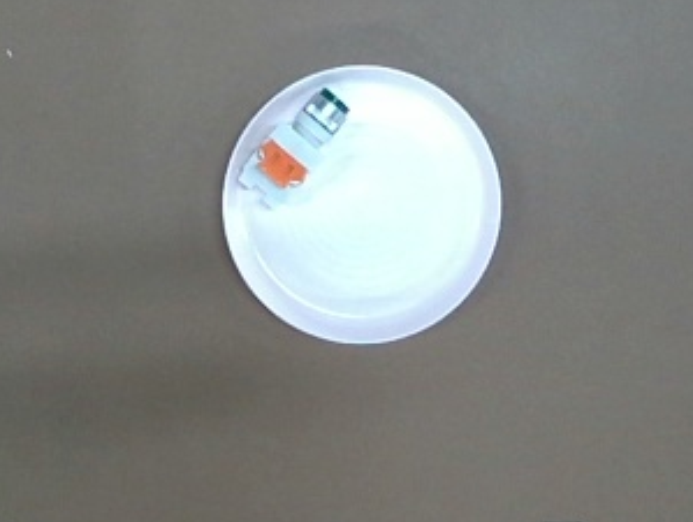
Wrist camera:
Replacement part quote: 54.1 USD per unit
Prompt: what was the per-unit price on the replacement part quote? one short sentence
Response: The quoted price is 54.1 USD per unit.

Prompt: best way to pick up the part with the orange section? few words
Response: grip its body gently from the sides

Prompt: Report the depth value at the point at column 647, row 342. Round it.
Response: About 63 cm.

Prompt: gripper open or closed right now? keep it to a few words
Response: can't tell, gripper not in view

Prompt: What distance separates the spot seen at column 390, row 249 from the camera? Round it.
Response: About 61 cm.

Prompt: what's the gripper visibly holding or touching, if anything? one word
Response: nothing

